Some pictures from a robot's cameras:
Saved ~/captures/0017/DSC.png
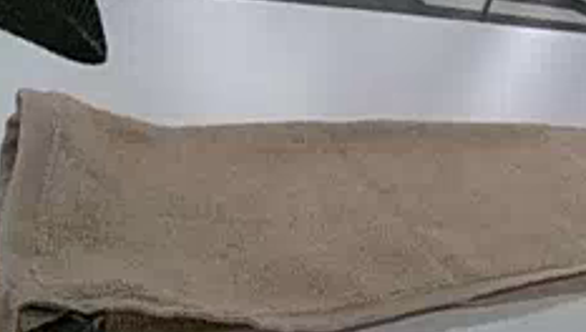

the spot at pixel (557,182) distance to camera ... 0.387 m.
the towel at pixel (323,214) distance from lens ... 0.304 m.
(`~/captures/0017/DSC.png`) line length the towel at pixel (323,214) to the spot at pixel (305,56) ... 0.261 m.
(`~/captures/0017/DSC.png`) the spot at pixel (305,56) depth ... 0.529 m.
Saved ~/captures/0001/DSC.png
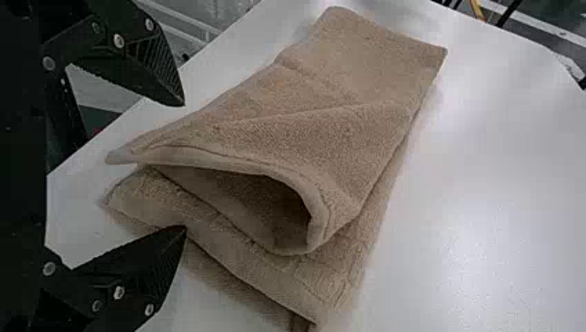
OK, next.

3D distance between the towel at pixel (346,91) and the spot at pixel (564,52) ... 5.047 m.
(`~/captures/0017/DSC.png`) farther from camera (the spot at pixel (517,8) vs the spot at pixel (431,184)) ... The spot at pixel (517,8).
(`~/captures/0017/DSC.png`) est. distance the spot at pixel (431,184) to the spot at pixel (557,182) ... 0.109 m.
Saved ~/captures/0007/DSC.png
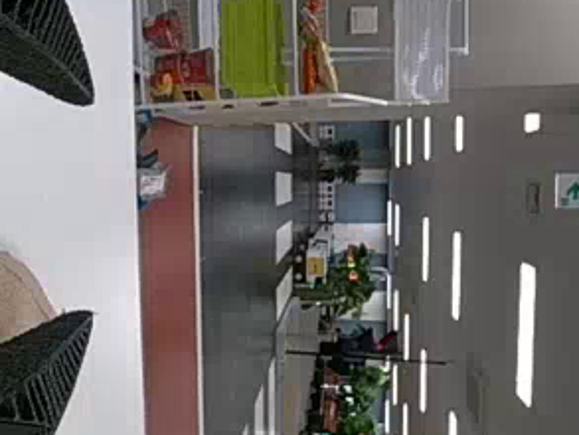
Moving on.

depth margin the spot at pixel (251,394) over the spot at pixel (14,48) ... 4.814 m.
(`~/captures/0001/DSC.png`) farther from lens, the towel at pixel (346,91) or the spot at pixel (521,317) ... The towel at pixel (346,91).
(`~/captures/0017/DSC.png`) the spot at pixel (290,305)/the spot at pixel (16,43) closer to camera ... The spot at pixel (290,305).
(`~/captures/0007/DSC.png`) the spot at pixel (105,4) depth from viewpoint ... 0.471 m.
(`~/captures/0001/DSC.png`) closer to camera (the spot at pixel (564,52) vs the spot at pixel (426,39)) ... The spot at pixel (426,39).
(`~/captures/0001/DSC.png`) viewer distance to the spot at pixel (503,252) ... 0.254 m.
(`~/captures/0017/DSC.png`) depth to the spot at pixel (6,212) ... 0.252 m.
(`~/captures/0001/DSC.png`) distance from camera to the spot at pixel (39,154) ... 0.098 m.
